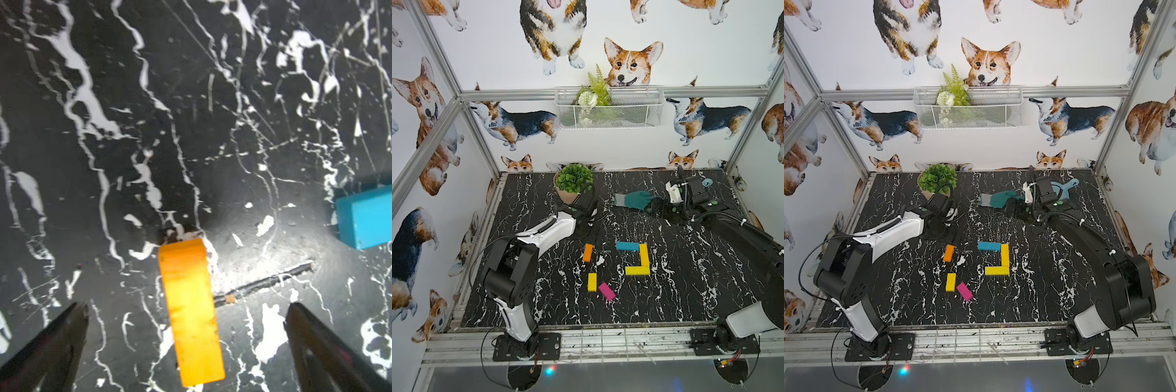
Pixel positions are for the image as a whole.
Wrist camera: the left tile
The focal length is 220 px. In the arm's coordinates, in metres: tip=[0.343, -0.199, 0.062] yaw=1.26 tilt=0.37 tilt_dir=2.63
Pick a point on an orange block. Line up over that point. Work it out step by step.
Orange block: at (190, 312)
Spot straight below the gripper: (185, 277)
Offset right in the image ≈ 0.003 m
Offset up in the image ≈ -0.021 m
Image right, in the arm's axes = (cos(yaw), sin(yaw)) = (cos(1.26), sin(1.26)) = (0.306, 0.952)
Image up, in the arm's axes = (-sin(yaw), cos(yaw)) = (-0.952, 0.306)
Move = offset right × image right + offset up × image up = 0.003 × (0.306, 0.952) + (-0.021) × (-0.952, 0.306) = (0.021, -0.004) m
New position = tip + move = (0.343, -0.199) + (0.021, -0.004) = (0.364, -0.203) m
Distance to move = √(0.021² + (-0.004)²) = 0.021 m
Lined up before the move (within 0.02 m)? 0.021 ≥ 0.02, so no
